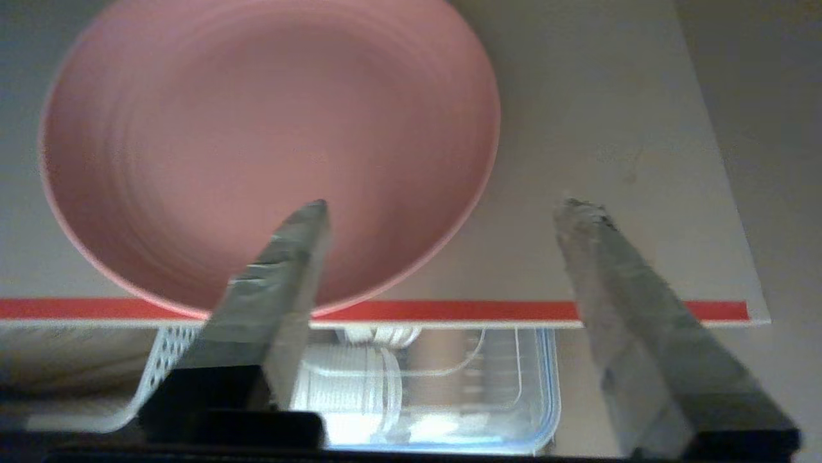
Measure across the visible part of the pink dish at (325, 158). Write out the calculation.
Actual size ≈ 19.5 cm
Edges: (42, 158), (494, 158)
Size in the image = 494 - 42 = 452 px
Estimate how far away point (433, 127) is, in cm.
21.7
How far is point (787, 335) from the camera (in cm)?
17.3
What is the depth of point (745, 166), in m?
0.20
